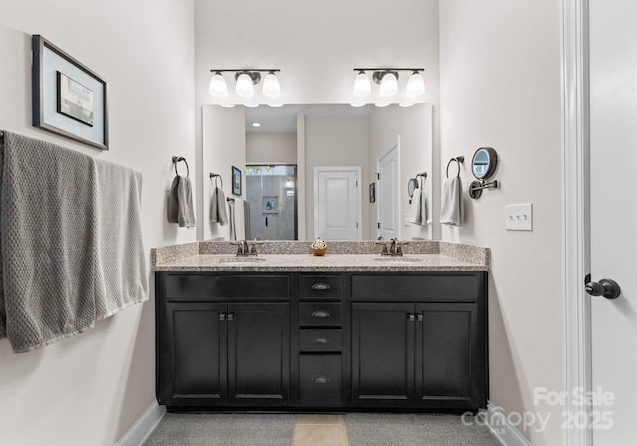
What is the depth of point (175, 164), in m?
2.21
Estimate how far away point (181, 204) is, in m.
2.12
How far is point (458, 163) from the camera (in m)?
2.23
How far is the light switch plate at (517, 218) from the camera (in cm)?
156.3
